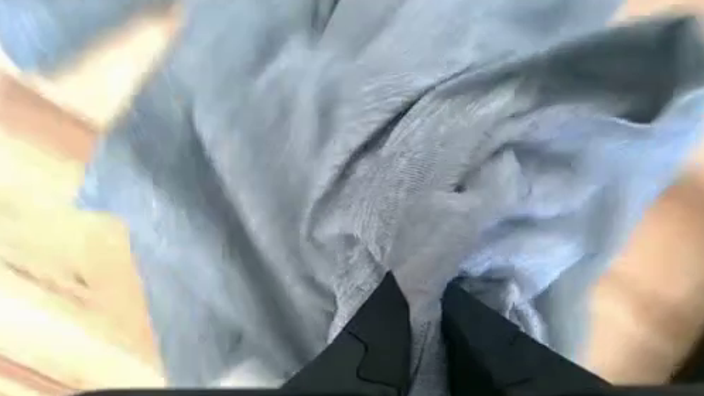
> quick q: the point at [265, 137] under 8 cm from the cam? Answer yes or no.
No
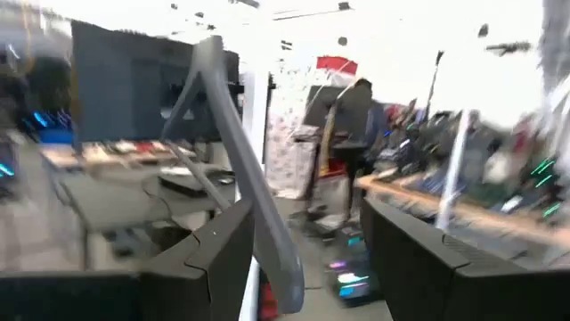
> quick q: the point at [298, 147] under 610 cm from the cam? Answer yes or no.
Yes
